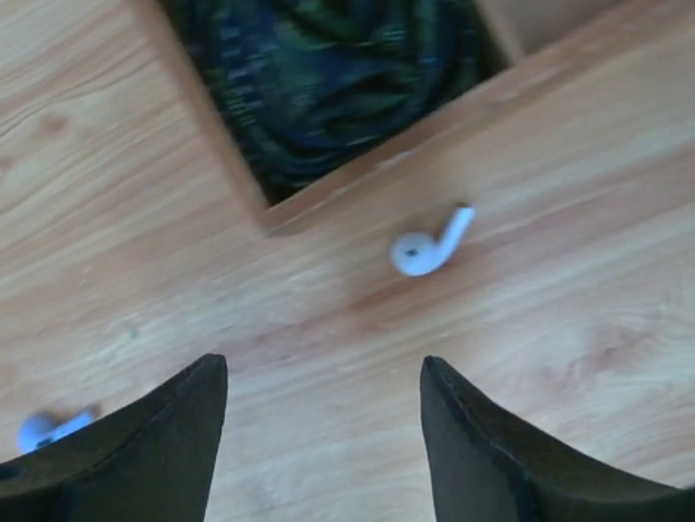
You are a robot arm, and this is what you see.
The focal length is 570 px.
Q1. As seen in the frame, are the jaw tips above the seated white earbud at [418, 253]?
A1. No.

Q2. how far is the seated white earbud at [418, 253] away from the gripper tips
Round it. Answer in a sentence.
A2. The seated white earbud at [418, 253] sits 8 cm from the gripper's fingertips.

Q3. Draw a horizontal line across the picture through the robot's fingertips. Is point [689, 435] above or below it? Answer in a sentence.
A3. Point [689, 435] appears below the robot's fingertips in the picture.

